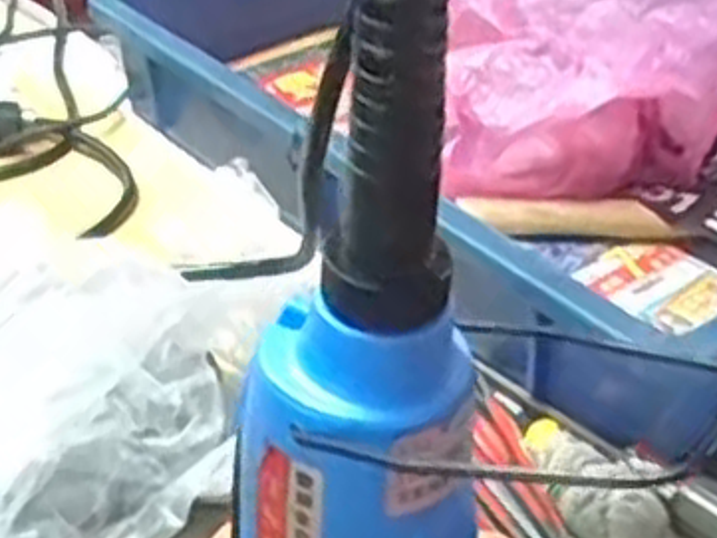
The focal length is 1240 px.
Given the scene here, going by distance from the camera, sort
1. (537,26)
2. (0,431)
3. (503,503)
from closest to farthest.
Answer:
(0,431) → (503,503) → (537,26)

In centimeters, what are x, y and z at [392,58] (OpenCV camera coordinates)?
(0.4, -2.7, 15.7)

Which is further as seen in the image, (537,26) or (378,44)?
(537,26)

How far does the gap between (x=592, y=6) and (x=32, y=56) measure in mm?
373

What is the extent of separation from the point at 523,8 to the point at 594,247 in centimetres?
12.6

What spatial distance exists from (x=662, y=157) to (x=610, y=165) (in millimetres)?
44

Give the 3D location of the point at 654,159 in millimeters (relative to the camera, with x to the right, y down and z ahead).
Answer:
(155, -58, 665)

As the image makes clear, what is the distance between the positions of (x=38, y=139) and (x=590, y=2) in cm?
31.7

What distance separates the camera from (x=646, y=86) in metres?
0.578

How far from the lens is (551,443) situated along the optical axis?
0.491m

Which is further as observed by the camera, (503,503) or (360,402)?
(503,503)

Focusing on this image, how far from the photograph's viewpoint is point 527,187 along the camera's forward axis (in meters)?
0.621

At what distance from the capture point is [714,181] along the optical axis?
0.645 meters

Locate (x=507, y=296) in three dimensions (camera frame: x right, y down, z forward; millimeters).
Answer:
(59, 11, 501)

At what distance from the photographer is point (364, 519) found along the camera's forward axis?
0.615 feet

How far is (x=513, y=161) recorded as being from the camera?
633 mm

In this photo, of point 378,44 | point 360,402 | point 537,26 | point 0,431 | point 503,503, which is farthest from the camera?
point 537,26

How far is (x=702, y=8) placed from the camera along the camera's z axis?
0.604 meters

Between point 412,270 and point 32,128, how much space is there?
57.1 cm

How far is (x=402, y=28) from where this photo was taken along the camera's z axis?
155mm

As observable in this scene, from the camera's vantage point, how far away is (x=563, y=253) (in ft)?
2.018

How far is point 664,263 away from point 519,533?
194mm

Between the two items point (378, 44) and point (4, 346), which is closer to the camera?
point (378, 44)
